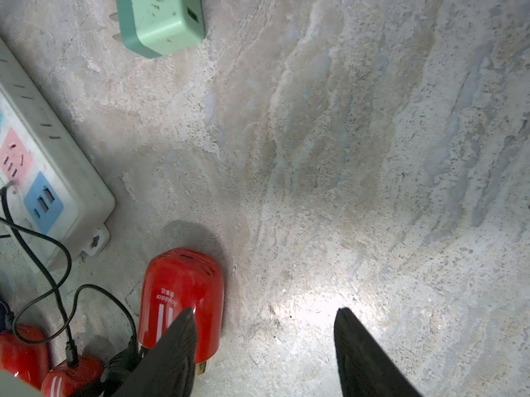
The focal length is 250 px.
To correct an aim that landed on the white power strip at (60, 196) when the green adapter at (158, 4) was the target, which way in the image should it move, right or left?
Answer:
Right.
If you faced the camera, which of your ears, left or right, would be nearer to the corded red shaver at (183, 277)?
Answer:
Right.
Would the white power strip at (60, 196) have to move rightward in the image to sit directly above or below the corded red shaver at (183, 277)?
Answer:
Yes.
